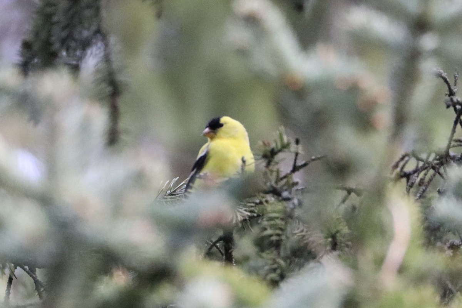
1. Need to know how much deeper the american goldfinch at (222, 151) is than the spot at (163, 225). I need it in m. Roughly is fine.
Around 0.33 m, I think.
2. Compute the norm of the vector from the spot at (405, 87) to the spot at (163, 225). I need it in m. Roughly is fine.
About 0.13 m.
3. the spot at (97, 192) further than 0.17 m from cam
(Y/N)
Y
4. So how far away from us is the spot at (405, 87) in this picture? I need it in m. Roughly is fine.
Approximately 0.37 m.
